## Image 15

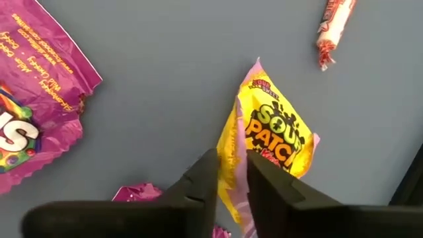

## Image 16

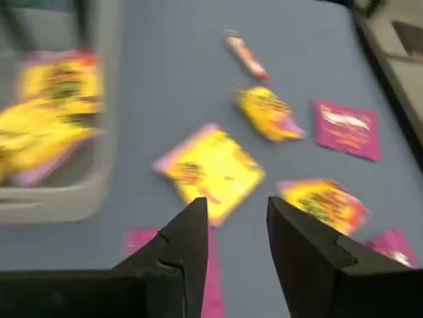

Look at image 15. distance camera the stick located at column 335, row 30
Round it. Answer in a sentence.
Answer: The scene depth at the stick located at column 335, row 30 is 0.14 m.
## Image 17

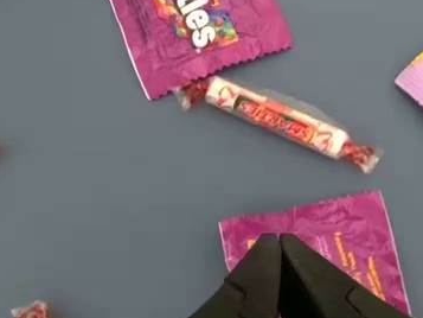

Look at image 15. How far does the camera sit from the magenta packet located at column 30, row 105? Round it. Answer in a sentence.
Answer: The scene depth at the magenta packet located at column 30, row 105 is 0.09 m.
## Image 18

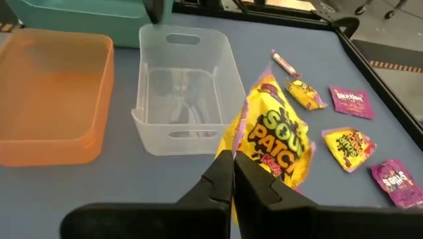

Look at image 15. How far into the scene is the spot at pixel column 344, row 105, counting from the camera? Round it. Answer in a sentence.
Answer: From where the picture was taken, the spot at pixel column 344, row 105 is about 0.15 m away.
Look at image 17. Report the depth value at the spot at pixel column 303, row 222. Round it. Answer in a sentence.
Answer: Seen from the camera, the spot at pixel column 303, row 222 lies at a depth of 0.16 m.
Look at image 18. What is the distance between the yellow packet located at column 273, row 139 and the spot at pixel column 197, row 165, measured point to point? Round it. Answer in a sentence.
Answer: From the yellow packet located at column 273, row 139 to the spot at pixel column 197, row 165 it is 0.19 m.
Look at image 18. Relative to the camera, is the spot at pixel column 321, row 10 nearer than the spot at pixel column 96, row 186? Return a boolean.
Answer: false
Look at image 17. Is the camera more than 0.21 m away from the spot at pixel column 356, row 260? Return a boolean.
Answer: false
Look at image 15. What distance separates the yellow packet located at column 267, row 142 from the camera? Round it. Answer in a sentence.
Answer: From where the picture was taken, the yellow packet located at column 267, row 142 is about 0.11 m away.
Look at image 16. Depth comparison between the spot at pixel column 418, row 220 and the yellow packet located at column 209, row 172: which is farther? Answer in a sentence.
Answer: Given the spot at pixel column 418, row 220 and the yellow packet located at column 209, row 172, the farther one from the lens is the spot at pixel column 418, row 220.
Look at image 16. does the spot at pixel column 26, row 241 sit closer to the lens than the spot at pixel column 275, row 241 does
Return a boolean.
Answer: false
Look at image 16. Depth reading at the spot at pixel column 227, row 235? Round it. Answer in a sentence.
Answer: Looking through the camera, the spot at pixel column 227, row 235 is about 0.25 m away.
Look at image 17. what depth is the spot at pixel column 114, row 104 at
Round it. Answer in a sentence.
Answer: The camera sees the spot at pixel column 114, row 104 at a depth of 0.18 m.
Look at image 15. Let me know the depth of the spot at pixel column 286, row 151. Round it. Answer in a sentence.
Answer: Measured from the camera, the spot at pixel column 286, row 151 is 0.11 m away.
